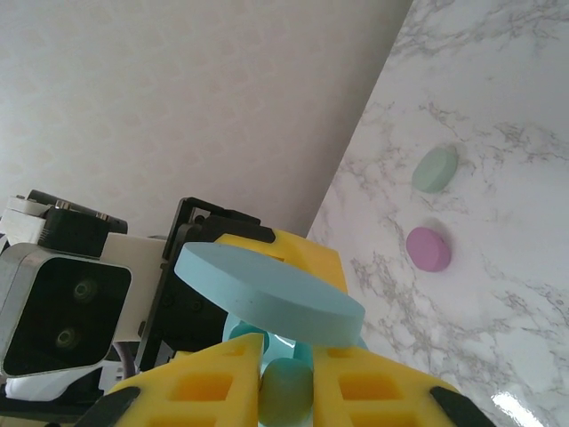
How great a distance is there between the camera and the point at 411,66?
0.56 metres

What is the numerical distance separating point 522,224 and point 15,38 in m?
0.69

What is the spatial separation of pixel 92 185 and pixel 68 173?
40 mm

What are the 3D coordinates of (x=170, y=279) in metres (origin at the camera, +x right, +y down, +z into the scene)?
(-0.054, 0.031, 0.162)

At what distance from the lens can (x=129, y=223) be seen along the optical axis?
25.52 inches

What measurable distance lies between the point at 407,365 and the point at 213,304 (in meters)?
0.35

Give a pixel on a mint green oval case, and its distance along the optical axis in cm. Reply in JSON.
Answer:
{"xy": [436, 169], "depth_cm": 43.4}

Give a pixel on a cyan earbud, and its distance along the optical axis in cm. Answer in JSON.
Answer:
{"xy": [287, 391], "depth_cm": 8.2}

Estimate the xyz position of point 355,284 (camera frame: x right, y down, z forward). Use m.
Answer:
(0.111, 0.113, 0.558)

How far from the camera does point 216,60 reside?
0.59 m

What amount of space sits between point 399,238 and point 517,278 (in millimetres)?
172

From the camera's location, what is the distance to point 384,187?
1.804ft

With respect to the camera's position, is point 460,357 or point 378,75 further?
point 378,75

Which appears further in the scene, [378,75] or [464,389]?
[378,75]

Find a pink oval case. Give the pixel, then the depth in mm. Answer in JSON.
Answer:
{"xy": [428, 249], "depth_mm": 414}

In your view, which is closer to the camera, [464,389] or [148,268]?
[148,268]

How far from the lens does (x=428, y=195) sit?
467 millimetres

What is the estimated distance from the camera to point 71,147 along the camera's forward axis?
564 millimetres

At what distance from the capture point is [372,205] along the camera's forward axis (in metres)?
0.57

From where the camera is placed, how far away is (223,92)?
0.62m
